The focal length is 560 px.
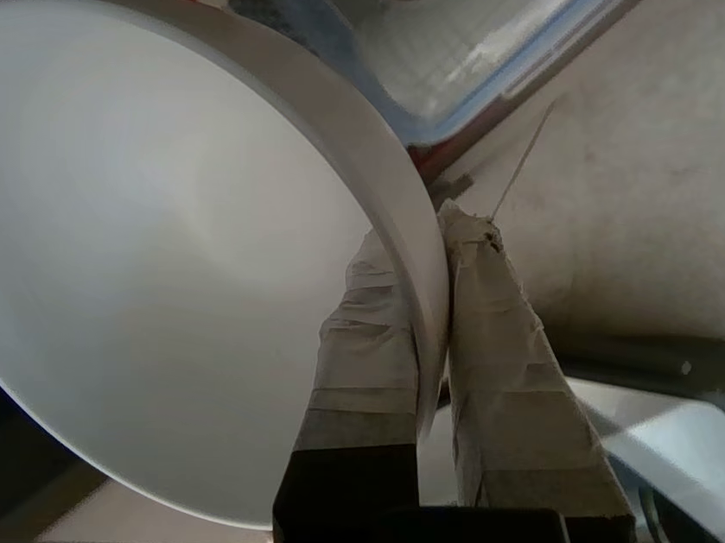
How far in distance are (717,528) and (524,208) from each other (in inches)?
15.05

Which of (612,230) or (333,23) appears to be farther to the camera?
(612,230)

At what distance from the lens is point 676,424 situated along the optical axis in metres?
0.435

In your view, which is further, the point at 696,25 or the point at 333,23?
the point at 696,25

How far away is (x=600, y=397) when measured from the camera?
0.452m

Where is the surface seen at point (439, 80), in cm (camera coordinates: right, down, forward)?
(5.2, -12.7, 36.4)

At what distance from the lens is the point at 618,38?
22.03 inches

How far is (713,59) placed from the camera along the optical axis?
528 millimetres

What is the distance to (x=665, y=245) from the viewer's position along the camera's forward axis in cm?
61.2

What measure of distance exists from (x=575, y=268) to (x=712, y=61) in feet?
0.870

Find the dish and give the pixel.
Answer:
(120, 248)

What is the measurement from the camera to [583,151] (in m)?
0.617

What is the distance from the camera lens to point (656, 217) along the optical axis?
60.7 cm

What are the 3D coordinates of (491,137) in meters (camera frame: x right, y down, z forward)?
(0.134, -0.139, 0.565)

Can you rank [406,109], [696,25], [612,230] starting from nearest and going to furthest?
[406,109]
[696,25]
[612,230]

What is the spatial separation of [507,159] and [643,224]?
172 millimetres

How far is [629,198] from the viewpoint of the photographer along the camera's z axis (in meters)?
0.613

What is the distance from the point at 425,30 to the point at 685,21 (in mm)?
338
